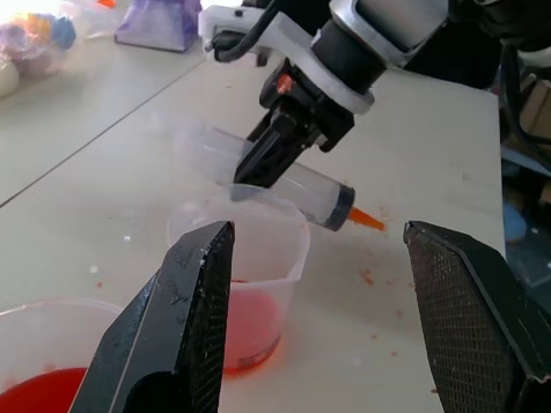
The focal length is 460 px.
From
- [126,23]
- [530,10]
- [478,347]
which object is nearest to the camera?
[478,347]

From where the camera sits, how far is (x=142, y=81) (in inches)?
22.30

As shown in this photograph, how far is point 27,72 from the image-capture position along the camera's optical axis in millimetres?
495

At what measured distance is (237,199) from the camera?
0.873ft

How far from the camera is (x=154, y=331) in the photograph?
2.58 inches

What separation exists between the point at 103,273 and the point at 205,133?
12.5 cm

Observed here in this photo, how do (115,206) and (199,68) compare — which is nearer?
(115,206)

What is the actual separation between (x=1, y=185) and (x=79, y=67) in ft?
0.778

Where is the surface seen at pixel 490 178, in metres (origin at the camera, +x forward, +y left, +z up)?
(0.491, -0.233, 0.030)

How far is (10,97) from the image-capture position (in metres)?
0.488

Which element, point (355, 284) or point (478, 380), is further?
point (355, 284)

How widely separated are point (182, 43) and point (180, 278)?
61.4 centimetres

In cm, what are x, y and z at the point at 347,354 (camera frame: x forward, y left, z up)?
(29.8, -4.7, -9.7)

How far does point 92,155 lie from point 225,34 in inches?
8.81

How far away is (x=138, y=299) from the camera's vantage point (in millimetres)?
72

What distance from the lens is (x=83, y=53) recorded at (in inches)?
23.36

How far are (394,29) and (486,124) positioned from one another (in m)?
0.399

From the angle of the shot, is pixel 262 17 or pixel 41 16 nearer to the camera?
pixel 262 17

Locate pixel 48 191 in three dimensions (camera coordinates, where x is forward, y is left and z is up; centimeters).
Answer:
(38.9, 19.5, 1.3)

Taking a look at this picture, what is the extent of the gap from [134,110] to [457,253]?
1.587 feet

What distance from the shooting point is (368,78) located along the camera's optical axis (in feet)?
0.904

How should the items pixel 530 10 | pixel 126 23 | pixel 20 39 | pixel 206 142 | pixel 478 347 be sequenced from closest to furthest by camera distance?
pixel 478 347 → pixel 530 10 → pixel 206 142 → pixel 20 39 → pixel 126 23

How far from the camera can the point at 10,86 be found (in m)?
0.476
